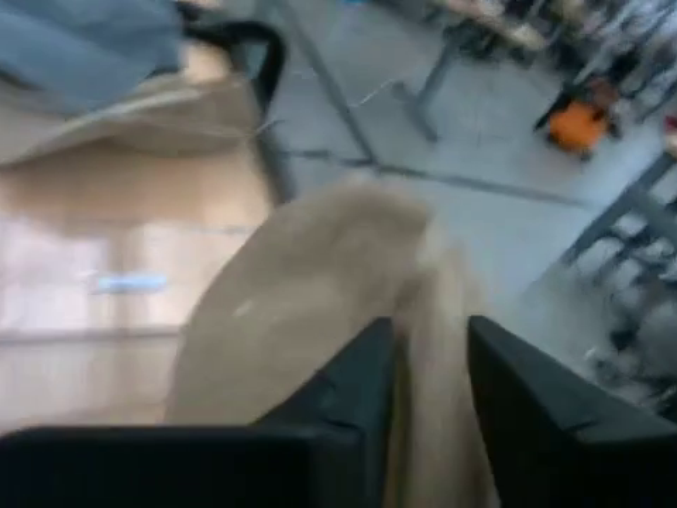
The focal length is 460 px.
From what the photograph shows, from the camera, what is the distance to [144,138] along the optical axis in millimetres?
385

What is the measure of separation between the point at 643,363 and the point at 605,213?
830mm

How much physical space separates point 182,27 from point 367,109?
2379 millimetres

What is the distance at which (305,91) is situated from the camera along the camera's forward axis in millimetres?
2690

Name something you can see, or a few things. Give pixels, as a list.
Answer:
- tan hat [415, 305]

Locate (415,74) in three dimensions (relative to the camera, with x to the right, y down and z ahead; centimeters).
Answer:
(63.3, -146.9, 368.1)

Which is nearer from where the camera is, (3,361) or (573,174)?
(3,361)

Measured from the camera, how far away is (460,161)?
2865mm

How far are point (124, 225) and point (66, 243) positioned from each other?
0.134ft

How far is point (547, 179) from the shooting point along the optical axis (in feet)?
10.758

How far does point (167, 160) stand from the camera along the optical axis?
1.390 feet

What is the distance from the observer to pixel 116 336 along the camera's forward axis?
28.9 centimetres

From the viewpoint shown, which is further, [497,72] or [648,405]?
[497,72]

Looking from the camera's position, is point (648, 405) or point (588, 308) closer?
point (648, 405)

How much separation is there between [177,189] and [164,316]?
135 mm

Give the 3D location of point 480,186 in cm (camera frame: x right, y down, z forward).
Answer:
(87.5, -41.2, 273.9)

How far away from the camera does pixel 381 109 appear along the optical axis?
9.641 feet

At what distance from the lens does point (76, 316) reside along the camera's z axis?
289 millimetres
